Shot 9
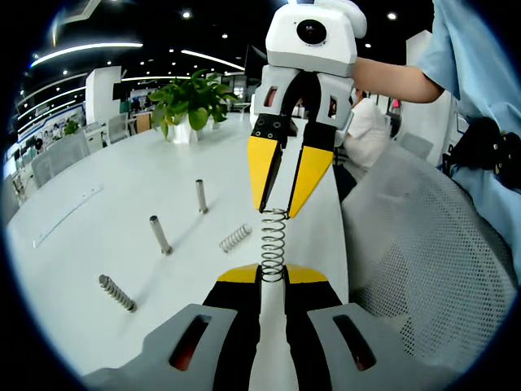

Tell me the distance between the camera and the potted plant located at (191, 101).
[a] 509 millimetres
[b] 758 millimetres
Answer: a
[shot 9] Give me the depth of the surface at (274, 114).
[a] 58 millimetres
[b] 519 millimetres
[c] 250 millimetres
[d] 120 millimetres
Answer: d
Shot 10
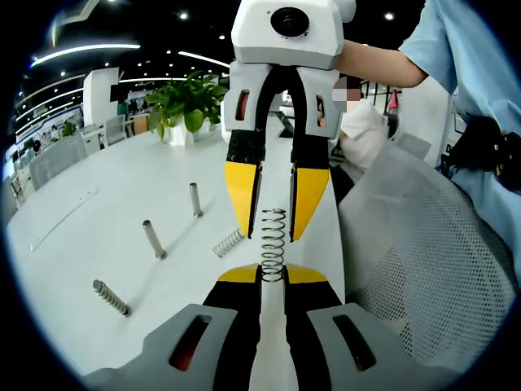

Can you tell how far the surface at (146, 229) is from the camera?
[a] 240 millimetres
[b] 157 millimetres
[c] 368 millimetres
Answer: b
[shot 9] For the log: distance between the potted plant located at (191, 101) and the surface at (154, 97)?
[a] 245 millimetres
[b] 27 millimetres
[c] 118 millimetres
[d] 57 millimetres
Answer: a
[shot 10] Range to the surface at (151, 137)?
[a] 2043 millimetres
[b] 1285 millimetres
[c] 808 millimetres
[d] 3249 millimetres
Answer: c
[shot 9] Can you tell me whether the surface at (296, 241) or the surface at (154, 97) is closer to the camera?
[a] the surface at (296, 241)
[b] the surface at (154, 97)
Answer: a
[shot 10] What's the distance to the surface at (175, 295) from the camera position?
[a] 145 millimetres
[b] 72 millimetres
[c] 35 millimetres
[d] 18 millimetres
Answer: a
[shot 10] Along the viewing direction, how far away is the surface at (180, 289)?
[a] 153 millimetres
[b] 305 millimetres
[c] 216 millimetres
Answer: a
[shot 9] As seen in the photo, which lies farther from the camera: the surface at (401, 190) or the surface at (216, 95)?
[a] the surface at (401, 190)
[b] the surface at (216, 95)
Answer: b
